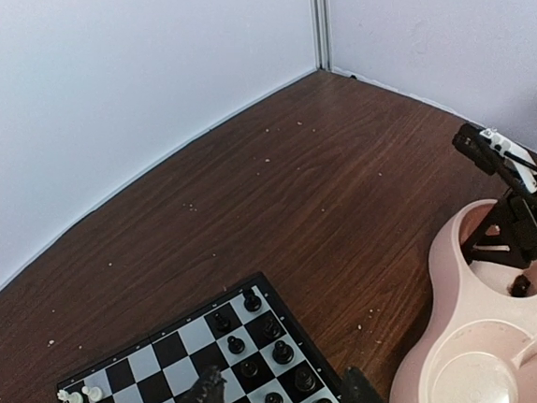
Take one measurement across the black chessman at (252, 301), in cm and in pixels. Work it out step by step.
Actual size ≈ 2.3 cm
Edges: (251, 289), (253, 311)
Size in the image = √((253 - 251)² + (311 - 289)²) = 22 px
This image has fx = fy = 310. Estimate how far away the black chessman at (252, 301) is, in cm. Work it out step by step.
Depth = focal length · actual size / size in the image = 310 · 2.3 / 22 = 32.4 cm
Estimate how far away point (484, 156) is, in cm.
24.0
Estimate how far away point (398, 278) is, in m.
0.33
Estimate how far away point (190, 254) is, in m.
0.38
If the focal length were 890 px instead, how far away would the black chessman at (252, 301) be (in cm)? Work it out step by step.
Depth = focal length · actual size / size in the image = 890 · 2.3 / 22 = 93.0 cm
